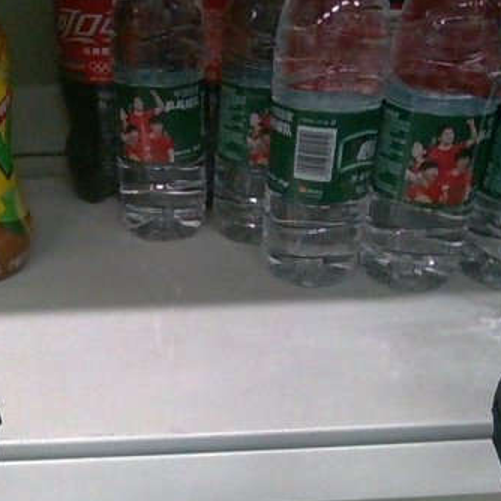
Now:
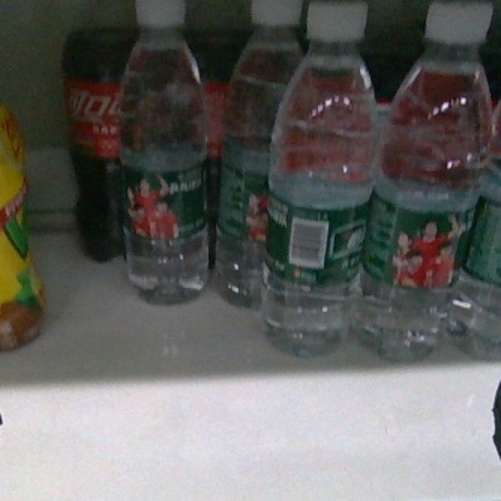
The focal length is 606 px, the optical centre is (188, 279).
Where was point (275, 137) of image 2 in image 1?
[279, 38]
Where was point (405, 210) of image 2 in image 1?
[420, 114]
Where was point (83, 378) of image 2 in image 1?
[71, 307]
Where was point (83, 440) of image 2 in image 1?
[70, 364]
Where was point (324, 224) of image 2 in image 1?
[332, 131]
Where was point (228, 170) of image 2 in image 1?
[228, 88]
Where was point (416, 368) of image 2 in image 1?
[428, 297]
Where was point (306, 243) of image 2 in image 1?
[313, 154]
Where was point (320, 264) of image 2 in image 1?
[327, 178]
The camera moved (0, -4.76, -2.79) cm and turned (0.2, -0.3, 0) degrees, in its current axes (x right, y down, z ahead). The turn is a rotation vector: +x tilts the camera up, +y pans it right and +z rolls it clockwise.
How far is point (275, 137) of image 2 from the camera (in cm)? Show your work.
In image 1: (279, 38)
Lens distortion: small
Corrected for the turn = (279, 38) rotated by (-0.2, 0.3, 0) degrees = (282, 40)
Disparity in y = 40 - 137 = -97 px
Pixels from centre = 40 - 279 = -239 px
Depth = (focal length * move down - pixels from centre * move ahead) / disparity = (606 * (-4.76) - (-239) * (-2.79)) / (-97) = (-2884.56 - 666.81) / (-97) = -3551.37 / (-97) = 36.6 cm
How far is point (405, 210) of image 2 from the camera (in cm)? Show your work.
In image 1: (420, 114)
Lens distortion: small
Corrected for the turn = (420, 114) rotated by (-0.2, 0.3, 0) degrees = (423, 116)
Disparity in y = 116 - 210 = -94 px
Pixels from centre = 116 - 279 = -163 px
Depth = (focal length * move down - pixels from centre * move ahead) / disparity = (606 * (-4.76) - (-163) * (-2.79)) / (-94) = (-2884.56 - 454.77) / (-94) = -3339.33 / (-94) = 35.5 cm
